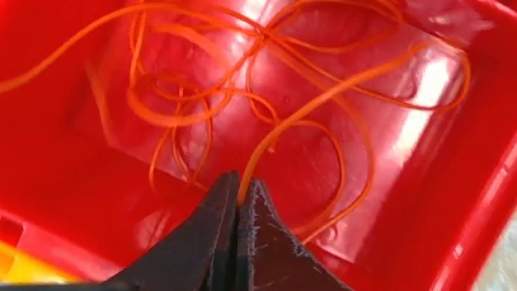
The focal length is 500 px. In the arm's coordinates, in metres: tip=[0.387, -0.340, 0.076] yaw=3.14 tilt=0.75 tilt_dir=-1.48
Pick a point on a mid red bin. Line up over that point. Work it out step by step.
Mid red bin: at (22, 164)
Going straight down, the gripper lands at: (258, 149)
Gap right in the picture ≈ -0.066 m
Gap up in the picture ≈ 0.005 m (as if seen from straight overhead; perspective puts the point's pixel below the landing spot)
Picture right, in the arm's axes = (cos(yaw), sin(yaw)) = (cos(3.14), sin(3.14)) = (-1.000, 0.002)
Picture up, in the arm's axes = (-sin(yaw), cos(yaw)) = (-0.002, -1.000)
Move = gap right × picture right + gap up × picture up = -0.066 × (-1.000, 0.002) + 0.005 × (-0.002, -1.000) = (0.066, -0.005) m
Goal = tip + move = (0.387, -0.340) + (0.066, -0.005) = (0.453, -0.345) m
Length of the move = √(0.066² + (-0.005)²) = 0.066 m
Lined up before the move (within 0.02 m)? 0.066 ≥ 0.02, so no
